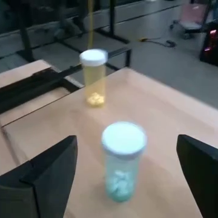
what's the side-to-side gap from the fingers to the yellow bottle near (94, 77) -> Left 30 millimetres
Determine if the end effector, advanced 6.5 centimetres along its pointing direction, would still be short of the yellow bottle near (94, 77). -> Yes
